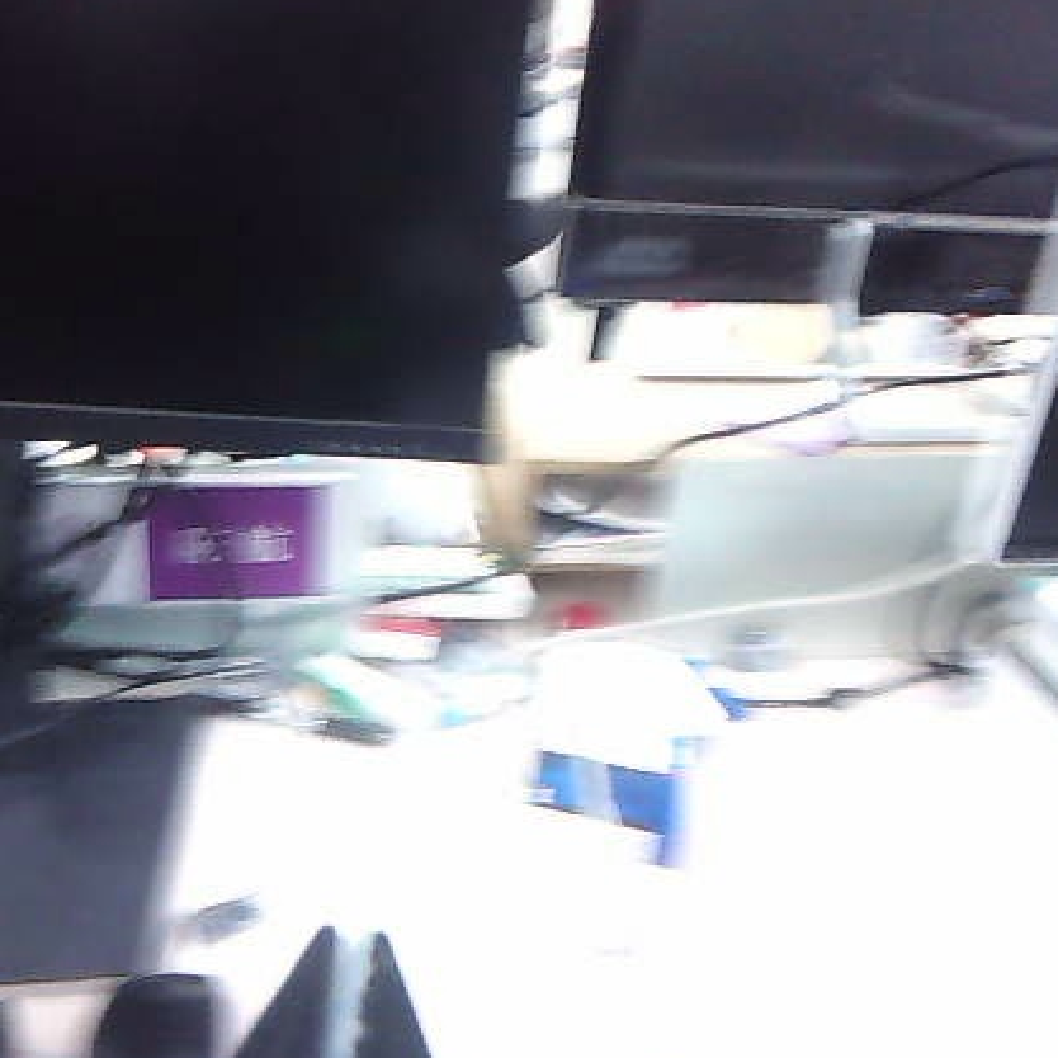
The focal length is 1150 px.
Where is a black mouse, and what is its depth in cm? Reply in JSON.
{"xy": [156, 1031], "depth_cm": 49.8}
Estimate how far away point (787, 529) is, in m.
0.798
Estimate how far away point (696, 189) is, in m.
0.866
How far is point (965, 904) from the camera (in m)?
0.645
